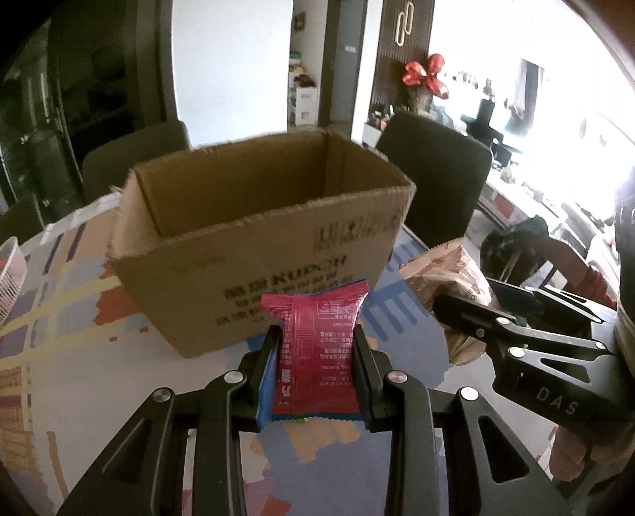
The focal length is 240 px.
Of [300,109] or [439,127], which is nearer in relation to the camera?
[439,127]

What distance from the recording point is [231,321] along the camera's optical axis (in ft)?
0.658

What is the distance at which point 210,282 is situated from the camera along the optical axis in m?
0.154

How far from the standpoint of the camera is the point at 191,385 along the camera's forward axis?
0.658 ft

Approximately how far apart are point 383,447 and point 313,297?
170 millimetres

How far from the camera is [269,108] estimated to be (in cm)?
111.0

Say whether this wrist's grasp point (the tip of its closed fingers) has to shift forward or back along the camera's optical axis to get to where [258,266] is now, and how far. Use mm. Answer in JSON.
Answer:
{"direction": "forward", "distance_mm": 34}

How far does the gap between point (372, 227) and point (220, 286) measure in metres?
0.123

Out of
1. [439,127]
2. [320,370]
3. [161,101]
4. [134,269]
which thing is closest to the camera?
[320,370]

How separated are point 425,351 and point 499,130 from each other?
3.782 meters

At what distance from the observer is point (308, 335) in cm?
10.3

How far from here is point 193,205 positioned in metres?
0.248

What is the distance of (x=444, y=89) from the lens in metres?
1.674

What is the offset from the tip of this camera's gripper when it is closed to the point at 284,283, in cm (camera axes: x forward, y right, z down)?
(6.2, -2.3, -2.4)

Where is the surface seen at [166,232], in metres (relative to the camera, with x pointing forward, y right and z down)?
(0.253, -0.178, -0.045)

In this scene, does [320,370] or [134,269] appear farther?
[134,269]

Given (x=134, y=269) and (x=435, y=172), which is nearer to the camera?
(x=134, y=269)

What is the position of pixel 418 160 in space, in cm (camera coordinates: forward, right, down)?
(62.8, 31.0, -32.7)

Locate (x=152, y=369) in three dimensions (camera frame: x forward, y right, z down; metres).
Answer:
(0.204, -0.174, 0.106)

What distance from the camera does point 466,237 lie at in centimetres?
161.6

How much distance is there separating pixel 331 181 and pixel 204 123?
113.9cm

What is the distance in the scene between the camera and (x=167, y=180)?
0.692 ft

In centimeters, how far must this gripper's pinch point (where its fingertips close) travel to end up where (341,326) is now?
2.7

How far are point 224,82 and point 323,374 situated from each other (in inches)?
53.02

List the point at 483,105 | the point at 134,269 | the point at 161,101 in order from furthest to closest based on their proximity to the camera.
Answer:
the point at 483,105, the point at 161,101, the point at 134,269

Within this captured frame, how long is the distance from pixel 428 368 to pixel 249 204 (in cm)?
28.1

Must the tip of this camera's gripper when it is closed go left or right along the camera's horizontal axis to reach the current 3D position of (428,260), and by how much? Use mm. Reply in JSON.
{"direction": "right", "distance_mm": 76}
